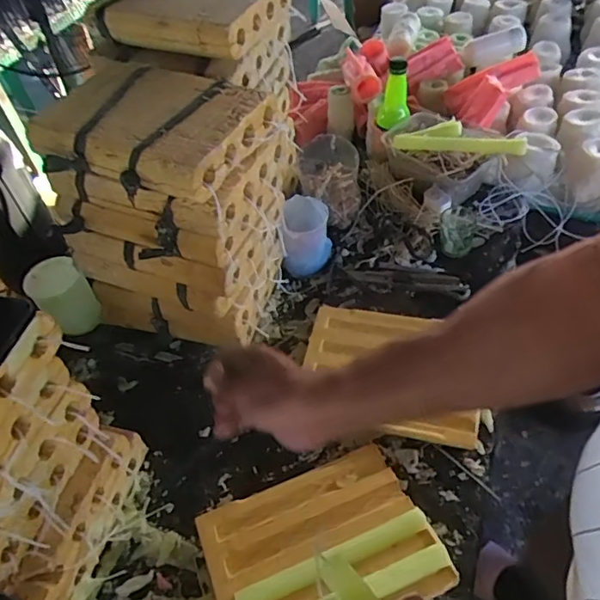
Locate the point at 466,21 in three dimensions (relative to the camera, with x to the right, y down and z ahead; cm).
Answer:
(37.1, -62.0, 117.6)

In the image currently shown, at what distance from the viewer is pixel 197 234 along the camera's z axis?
1.800ft

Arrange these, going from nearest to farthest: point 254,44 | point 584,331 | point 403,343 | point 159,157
point 584,331 < point 403,343 < point 159,157 < point 254,44

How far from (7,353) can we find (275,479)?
1.074 ft

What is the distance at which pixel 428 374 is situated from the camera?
409mm

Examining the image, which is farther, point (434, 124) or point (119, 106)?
point (434, 124)

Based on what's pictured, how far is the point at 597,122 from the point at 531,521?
933 millimetres

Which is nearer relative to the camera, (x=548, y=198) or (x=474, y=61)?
(x=548, y=198)

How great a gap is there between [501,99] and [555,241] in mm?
254

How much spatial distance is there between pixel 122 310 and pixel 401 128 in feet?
1.767

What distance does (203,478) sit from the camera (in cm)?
62.2

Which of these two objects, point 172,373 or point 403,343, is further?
point 172,373

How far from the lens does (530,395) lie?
15.47 inches

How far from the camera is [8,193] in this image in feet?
6.001

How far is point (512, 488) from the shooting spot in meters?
1.338

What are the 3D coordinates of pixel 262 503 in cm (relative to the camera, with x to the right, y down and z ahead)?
(-4.1, 22.1, 57.3)

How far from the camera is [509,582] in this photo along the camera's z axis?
1.175m

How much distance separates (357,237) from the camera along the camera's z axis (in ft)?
2.783

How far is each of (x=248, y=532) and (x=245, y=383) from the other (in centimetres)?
20.5

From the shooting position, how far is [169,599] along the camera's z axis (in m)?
0.543

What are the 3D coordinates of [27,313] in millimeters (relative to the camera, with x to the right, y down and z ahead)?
(-216, 11, 419)

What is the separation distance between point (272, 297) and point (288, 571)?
383 millimetres

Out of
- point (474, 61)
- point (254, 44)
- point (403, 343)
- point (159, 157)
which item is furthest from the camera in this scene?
point (474, 61)
